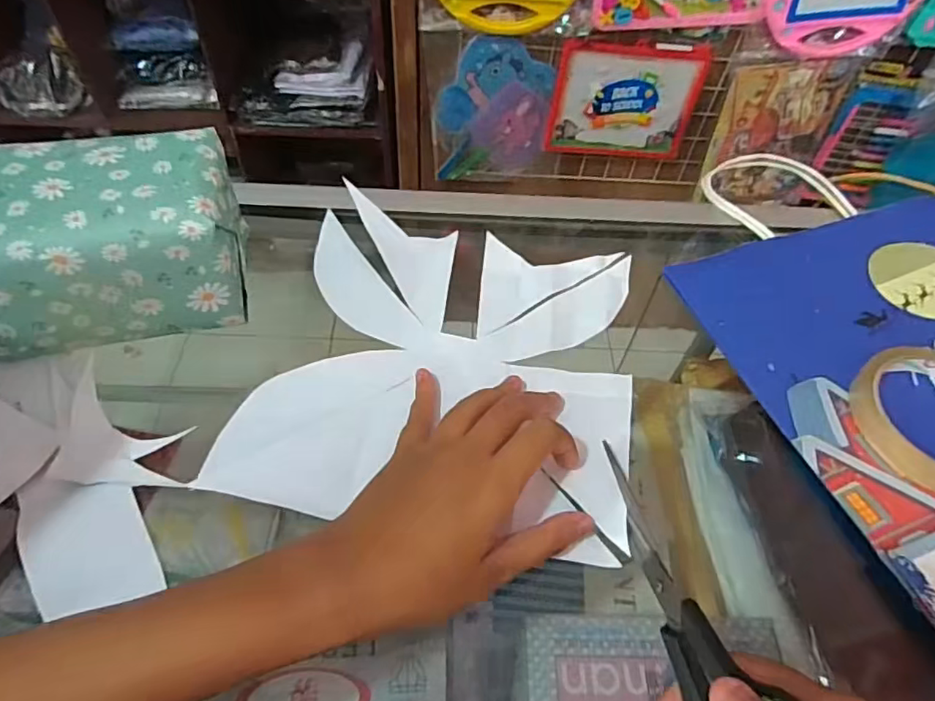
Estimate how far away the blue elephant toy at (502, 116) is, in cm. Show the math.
Opposite edges: (494, 36), (494, 176)
True size ≈ 28.3 cm
Size in the image = 176 - 36 = 140 px
Focal length ≈ 580 px
Depth = focal length · true size / size in the image = 580 · 28.3 / 140 = 117.2 cm
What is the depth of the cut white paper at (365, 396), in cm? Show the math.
Opposite edges: (212, 445), (629, 545)
True size ≈ 25.3 cm
Size in the image = √((629 - 212)² + (545 - 445)²) = 429 px
Depth = focal length · true size / size in the image = 580 · 25.3 / 429 = 34.2 cm
